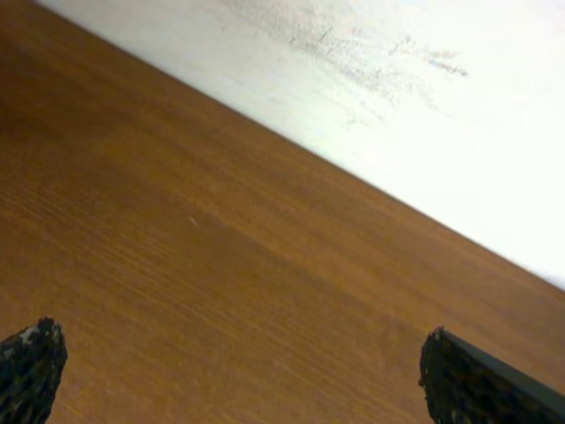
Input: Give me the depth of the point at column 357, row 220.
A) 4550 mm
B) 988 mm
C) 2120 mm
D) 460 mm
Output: D) 460 mm
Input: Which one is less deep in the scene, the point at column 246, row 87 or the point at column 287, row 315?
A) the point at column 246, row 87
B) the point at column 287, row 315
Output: B) the point at column 287, row 315
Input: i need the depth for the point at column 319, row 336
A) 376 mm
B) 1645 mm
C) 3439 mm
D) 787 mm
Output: A) 376 mm
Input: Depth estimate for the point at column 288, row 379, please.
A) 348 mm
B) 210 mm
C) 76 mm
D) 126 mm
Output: A) 348 mm
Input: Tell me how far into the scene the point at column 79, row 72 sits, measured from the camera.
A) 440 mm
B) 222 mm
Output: A) 440 mm
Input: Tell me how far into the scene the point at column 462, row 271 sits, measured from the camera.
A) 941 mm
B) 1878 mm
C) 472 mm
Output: C) 472 mm
